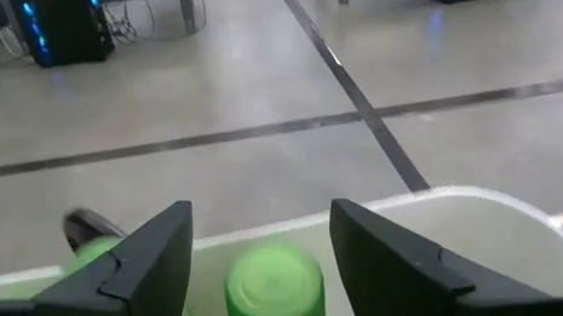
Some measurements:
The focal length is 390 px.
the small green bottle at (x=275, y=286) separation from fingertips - 2.1 cm
